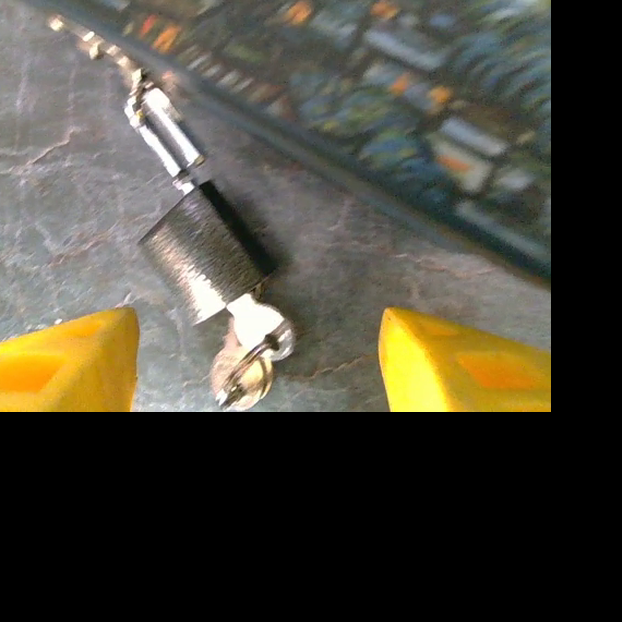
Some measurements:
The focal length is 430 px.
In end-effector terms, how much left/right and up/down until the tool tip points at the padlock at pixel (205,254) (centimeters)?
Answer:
left 1.4 cm, up 0.4 cm
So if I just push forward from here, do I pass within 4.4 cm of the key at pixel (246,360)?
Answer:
yes
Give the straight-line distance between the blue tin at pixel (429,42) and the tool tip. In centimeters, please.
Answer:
7.0 cm
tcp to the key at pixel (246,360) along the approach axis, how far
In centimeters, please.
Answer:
1.0 cm
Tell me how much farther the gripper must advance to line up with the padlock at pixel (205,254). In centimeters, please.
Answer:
2.1 cm
